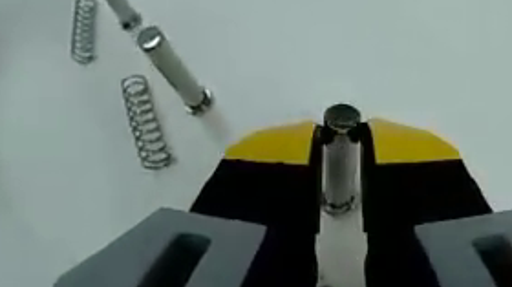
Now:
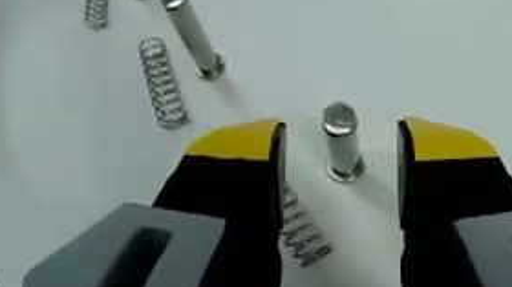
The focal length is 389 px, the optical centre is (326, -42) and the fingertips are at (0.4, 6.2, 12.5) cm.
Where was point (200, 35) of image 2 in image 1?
[182, 72]
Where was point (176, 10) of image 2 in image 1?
[153, 49]
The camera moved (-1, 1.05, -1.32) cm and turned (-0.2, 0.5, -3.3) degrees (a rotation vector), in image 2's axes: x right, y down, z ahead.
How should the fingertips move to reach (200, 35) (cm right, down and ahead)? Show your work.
Same point in image 1: (182, 72)
Lens distortion: too large to triangulate
Estimated depth ≈ 17.6 cm
Right of the camera ≈ -6.0 cm
Down from the camera ≈ 3.7 cm
Offset = (right, down, depth) - fingertips = (-6.0, 3.7, 17.6) - (0.4, 6.2, 12.5) = (-6.4, -2.5, 5.1) cm
Is that point where the fingertips would close? no
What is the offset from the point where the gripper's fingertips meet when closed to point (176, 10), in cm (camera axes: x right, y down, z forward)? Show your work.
Same point in image 1: (153, 49)
Lens distortion: too large to triangulate
Estimated depth ≈ 15.8 cm
Right of the camera ≈ -6.5 cm
Down from the camera ≈ 2.2 cm
Offset = (right, down, depth) - fingertips = (-6.5, 2.2, 15.8) - (0.4, 6.2, 12.5) = (-6.9, -4.0, 3.3) cm
Is that point where the fingertips would close? no
